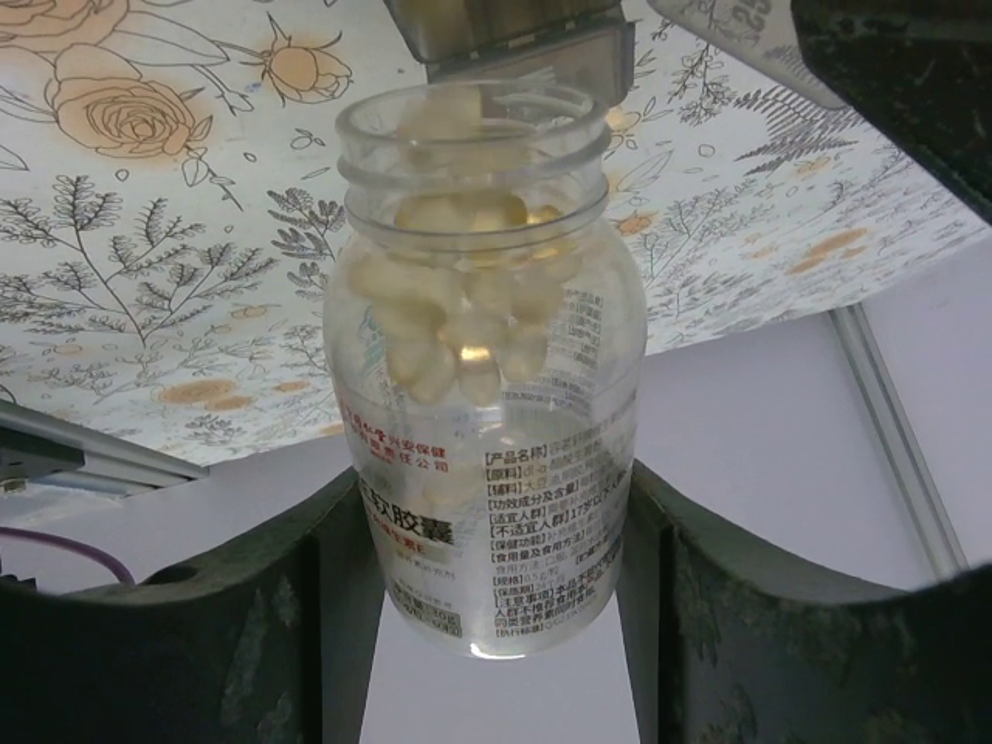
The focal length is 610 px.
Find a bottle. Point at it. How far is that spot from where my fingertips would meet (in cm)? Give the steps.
Where the fingertips would meet: pixel (494, 457), depth ~ 14.9 cm
Bottle: pixel (487, 318), depth ~ 7.3 cm
Ahead = object depth - fingertip depth = 7.3 - 14.9 = -7.6 cm
Right of the fingertips ~ 0.0 cm
Down from the fingertips ~ -2.7 cm
Total distance = sqrt(ahead**2 + right**2 + down**2) = sqrt((-7.6)**2 + 0.0**2 + (-2.7)**2) = 8.1 cm
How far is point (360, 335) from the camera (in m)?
0.08
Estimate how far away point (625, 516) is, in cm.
11.5
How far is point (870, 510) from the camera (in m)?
0.69
